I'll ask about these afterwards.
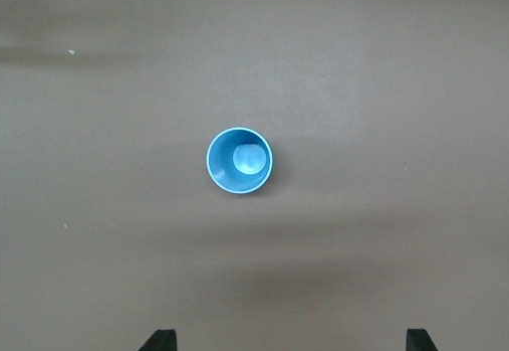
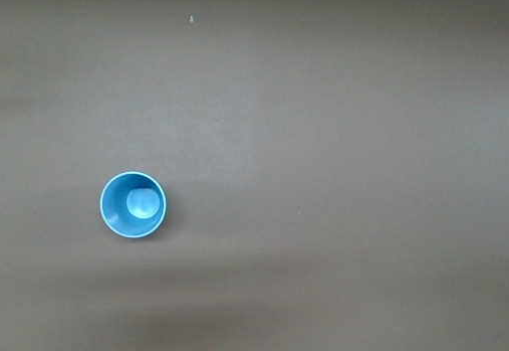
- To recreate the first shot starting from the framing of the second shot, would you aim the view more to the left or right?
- left
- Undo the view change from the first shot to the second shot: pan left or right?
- left
